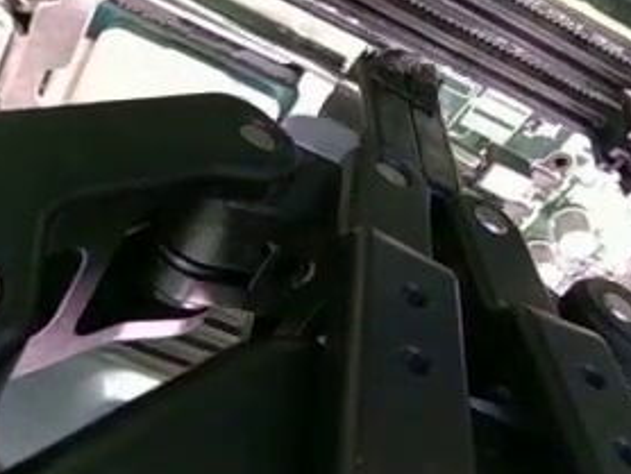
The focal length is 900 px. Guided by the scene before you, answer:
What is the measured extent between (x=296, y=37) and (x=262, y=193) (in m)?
0.074

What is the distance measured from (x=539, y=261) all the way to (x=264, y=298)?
0.112 m

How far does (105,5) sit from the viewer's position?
0.168m

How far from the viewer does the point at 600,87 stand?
17.3cm

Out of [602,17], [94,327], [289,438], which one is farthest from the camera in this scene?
[602,17]

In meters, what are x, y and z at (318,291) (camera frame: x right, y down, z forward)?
(0.000, 0.006, 0.099)

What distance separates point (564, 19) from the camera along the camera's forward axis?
0.167 m

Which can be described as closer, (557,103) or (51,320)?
(51,320)

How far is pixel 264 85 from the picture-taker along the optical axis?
0.582 ft

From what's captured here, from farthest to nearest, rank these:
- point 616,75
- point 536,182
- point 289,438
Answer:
point 536,182 > point 616,75 > point 289,438

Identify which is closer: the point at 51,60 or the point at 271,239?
the point at 271,239

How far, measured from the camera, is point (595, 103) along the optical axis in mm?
179

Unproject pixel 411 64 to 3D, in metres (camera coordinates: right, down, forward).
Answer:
(0.017, -0.031, 0.158)

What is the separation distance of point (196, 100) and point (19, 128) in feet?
0.090

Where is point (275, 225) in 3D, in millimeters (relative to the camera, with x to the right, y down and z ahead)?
(-5, -2, 111)

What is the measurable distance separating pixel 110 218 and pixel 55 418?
0.532 ft

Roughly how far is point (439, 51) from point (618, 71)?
0.114ft

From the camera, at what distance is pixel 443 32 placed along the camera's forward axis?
0.167 metres

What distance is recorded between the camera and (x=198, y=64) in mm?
172

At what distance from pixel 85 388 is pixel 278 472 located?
0.188 metres

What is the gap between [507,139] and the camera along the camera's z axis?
190 mm

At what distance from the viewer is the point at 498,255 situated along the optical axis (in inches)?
4.66

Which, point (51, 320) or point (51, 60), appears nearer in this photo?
point (51, 320)
